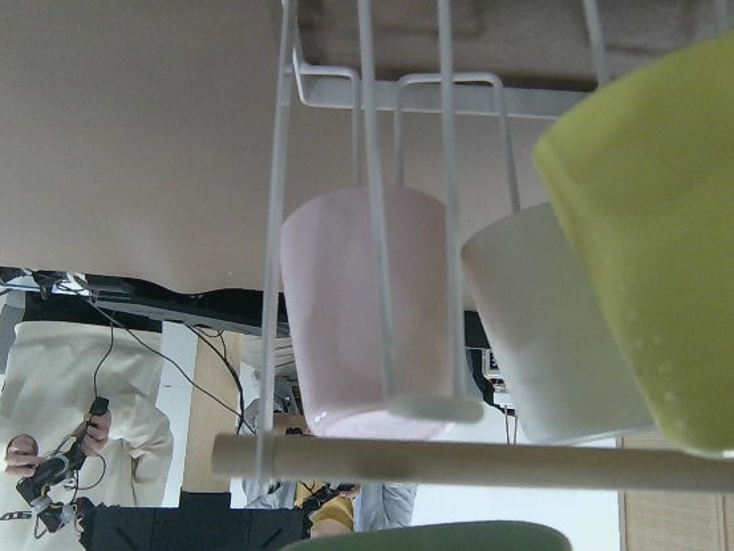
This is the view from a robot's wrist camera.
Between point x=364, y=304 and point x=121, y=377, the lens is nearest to point x=364, y=304.
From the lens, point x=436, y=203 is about 10 inches away.
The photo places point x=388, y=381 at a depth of 8 inches.
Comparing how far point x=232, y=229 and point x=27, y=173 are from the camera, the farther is point x=232, y=229.
